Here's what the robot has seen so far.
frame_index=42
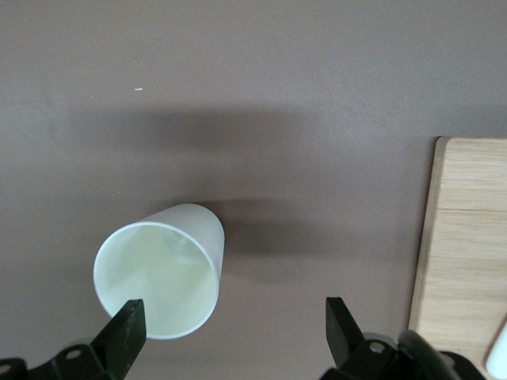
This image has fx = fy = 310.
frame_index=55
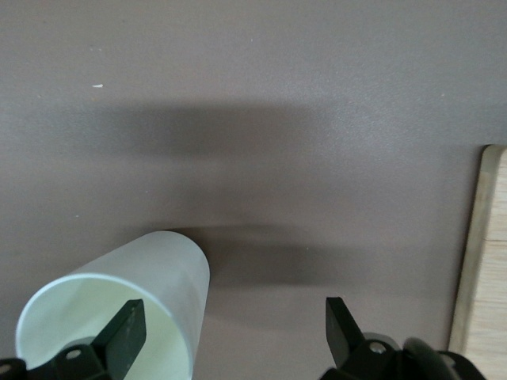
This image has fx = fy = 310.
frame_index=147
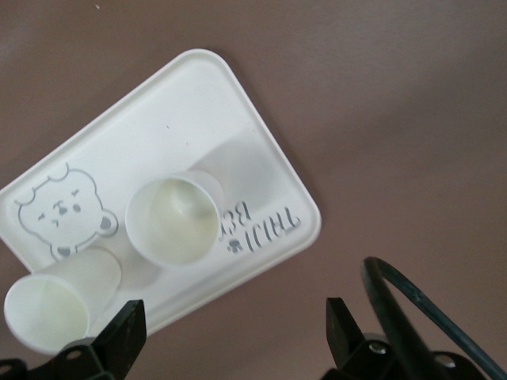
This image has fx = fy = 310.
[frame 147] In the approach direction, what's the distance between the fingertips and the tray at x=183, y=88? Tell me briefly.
I'd say 0.146 meters.
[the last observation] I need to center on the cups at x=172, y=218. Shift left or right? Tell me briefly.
The answer is left.
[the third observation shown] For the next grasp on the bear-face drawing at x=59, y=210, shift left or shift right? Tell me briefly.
Going by the photo, left.
